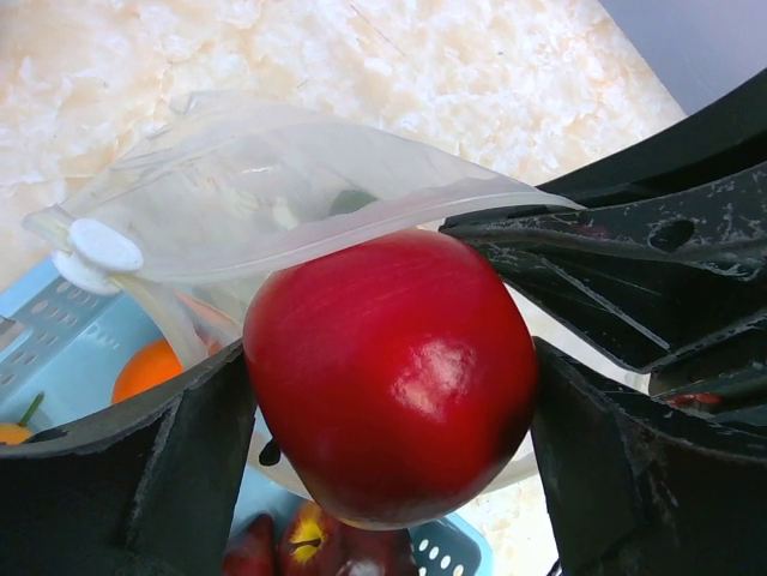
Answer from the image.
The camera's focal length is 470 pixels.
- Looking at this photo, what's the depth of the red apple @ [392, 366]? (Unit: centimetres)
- Maybe 10.0 cm.
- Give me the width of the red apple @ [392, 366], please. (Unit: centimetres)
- It measures about 6.7 cm.
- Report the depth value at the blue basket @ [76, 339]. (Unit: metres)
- It's roughly 0.295 m from the lens.
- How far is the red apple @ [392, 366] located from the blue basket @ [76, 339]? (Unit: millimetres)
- My estimate is 280 mm.
